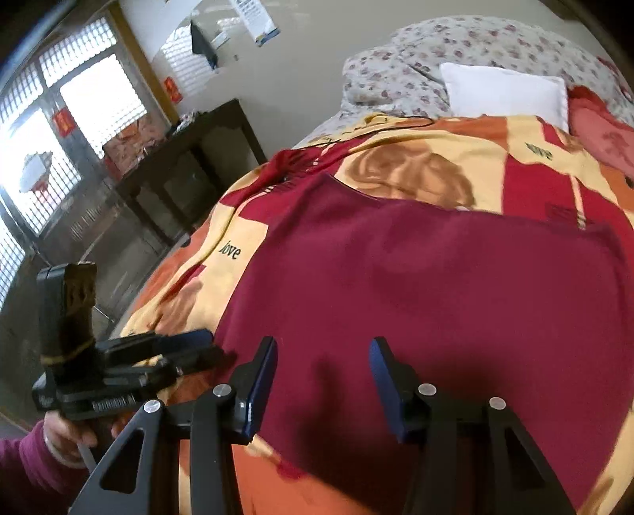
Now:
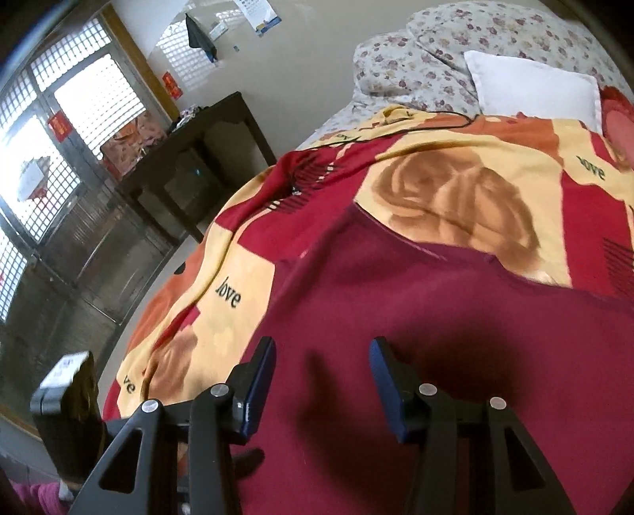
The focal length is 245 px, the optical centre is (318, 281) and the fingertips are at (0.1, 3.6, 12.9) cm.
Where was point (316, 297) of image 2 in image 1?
[296, 232]
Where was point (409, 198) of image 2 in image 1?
[371, 177]
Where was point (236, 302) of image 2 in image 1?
[237, 255]
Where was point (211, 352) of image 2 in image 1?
[213, 290]
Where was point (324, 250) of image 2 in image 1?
[303, 204]
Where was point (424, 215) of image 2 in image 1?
[381, 186]
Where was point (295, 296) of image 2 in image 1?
[280, 234]
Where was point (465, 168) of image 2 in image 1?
[417, 154]
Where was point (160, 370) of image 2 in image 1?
[166, 315]
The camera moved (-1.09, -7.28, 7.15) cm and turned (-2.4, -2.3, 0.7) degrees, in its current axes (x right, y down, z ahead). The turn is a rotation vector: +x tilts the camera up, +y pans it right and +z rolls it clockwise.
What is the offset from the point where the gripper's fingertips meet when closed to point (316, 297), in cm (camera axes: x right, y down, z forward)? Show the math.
Match in image 1: (296, 232)
Lens distortion: small
With the camera's turn undone = (296, 232) rotated by (2.4, 2.3, -0.7) degrees = (305, 222)
Parallax in y = 222 - 297 = -75 px
Pixels from centre = 222 - 281 = -59 px
Depth = (focal length × move down - pixels from centre × move ahead) / parallax = (245 × (-7.28) - (-59) × 7.15) / (-75) = (-1783.6 - (-421.85)) / (-75) = -1361.75 / (-75) = 18.2 cm
Right of the camera = (x - centre x) × depth / focal length = (316 - 318) × 18.2 / 245 = -0.1 cm
Down from the camera = (y - centre y) × depth / focal length = (297 - 281) × 18.2 / 245 = 1.2 cm
From the fingertips = (right, down, depth) - fingertips = (-0.1, 1.2, 18.2) - (0.1, 3.6, 12.9) = (-0.2, -2.4, 5.3) cm
Between the fingers? no
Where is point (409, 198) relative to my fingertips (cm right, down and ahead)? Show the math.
Match in image 1: (371, 177)
Lens distortion: too large to triangulate
Estimated depth ≈ 23.4 cm
Right of the camera ≈ 9.5 cm
Down from the camera ≈ -8.7 cm
From the fingertips = (right, down, depth) - fingertips = (9.5, -8.7, 23.4) - (0.1, 3.6, 12.9) = (9.4, -12.3, 10.5) cm
Between the fingers? no
